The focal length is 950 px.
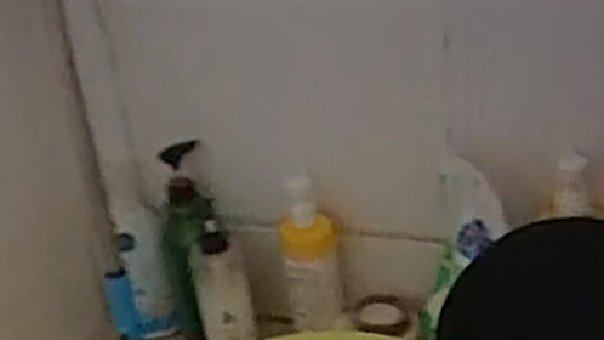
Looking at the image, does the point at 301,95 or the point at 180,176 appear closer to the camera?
the point at 180,176

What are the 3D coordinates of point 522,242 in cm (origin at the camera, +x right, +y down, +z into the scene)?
(11.0, 3.6, 47.5)

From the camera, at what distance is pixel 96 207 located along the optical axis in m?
1.186

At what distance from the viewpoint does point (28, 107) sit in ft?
3.589

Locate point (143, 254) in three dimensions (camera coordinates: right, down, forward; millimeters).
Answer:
(-212, 113, 1261)

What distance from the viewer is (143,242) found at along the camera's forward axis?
127.5cm

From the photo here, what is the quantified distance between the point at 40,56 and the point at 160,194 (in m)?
0.299

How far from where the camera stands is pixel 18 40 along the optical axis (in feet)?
3.409

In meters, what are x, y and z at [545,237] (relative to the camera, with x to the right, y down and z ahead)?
(0.122, 0.034, 0.474)

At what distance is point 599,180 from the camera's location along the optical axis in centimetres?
105.8

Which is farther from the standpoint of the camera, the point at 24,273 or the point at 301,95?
the point at 301,95

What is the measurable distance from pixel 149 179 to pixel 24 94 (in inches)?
9.45

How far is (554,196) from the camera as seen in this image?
1.092 meters

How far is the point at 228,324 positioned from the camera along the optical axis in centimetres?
120.1

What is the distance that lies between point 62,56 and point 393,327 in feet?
1.654

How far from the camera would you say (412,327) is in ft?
3.802

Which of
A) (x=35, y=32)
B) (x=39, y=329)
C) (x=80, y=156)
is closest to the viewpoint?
(x=35, y=32)

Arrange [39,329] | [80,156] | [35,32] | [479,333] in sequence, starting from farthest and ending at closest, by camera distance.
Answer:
1. [39,329]
2. [80,156]
3. [35,32]
4. [479,333]

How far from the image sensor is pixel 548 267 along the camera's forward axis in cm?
46.7

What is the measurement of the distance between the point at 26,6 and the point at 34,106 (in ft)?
0.434

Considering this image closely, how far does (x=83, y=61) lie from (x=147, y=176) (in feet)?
0.626

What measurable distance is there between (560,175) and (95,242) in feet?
1.914

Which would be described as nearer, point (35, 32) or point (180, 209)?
point (35, 32)
